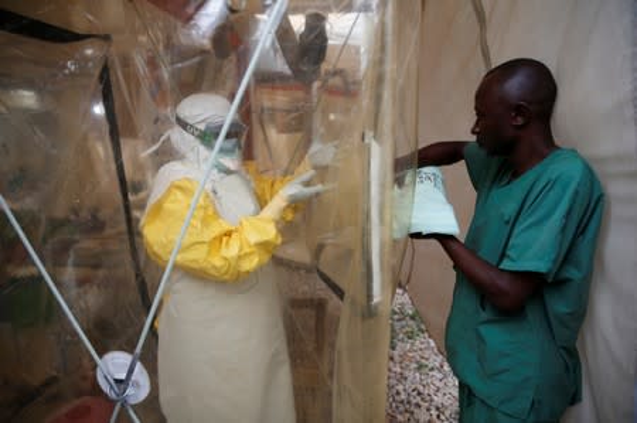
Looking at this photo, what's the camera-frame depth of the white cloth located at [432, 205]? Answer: 134.4 centimetres
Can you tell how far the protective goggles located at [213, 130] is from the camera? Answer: 129.8 centimetres
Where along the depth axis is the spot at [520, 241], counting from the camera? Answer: 115.9 centimetres
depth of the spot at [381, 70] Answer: 108.5 centimetres
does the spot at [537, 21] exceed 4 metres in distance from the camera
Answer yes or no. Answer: no
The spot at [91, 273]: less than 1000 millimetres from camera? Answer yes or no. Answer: no
